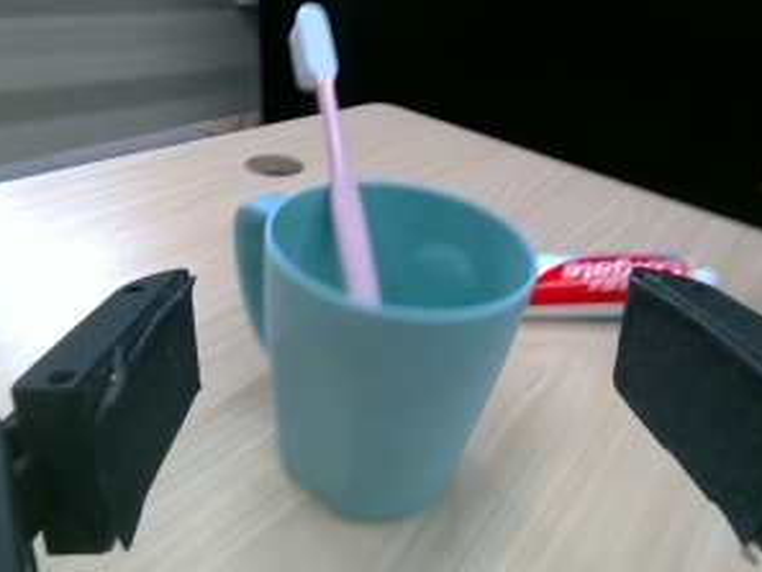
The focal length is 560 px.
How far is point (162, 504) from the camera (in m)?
0.20
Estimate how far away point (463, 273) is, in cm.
21.2
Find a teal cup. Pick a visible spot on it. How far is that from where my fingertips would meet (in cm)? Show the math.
Where the fingertips would meet: at (402, 296), depth ≈ 11.2 cm
Teal cup: at (388, 342), depth ≈ 14.7 cm
Forward = object depth - fingertip depth = 14.7 - 11.2 = 3.5 cm
Right of the fingertips ≈ 0.0 cm
Down from the fingertips ≈ 1.4 cm
Distance = √(forward² + right² + down²) = √(3.5² + 0.0² + 1.4²) = 3.8 cm
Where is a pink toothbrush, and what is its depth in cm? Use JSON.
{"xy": [337, 137], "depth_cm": 20.4}
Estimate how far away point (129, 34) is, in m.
1.37
